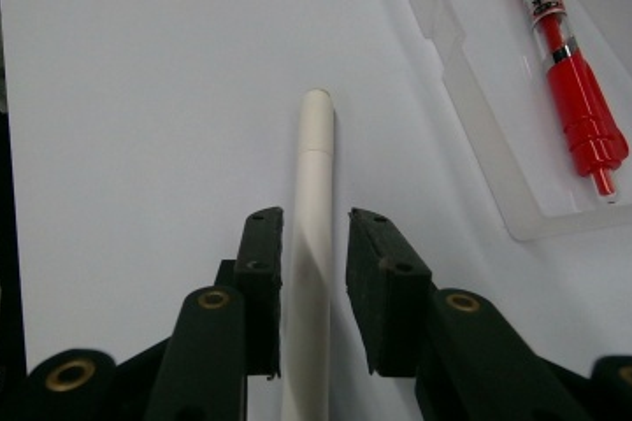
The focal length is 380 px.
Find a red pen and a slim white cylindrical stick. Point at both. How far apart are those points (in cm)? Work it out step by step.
Red pen: at (596, 142), depth: about 12.5 cm
Slim white cylindrical stick: at (309, 283), depth: about 11.9 cm
Gap in the image plane: about 10.5 cm
Depth gap = 12.5 - 11.9 = 0.6 cm
Distance = sqrt(gap in the image plane^2 + depth gap^2) = sqrt(10.5^2 + 0.6^2) = 10.5 cm
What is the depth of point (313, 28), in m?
0.17
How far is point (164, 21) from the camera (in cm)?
18.3
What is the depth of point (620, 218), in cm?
12.4
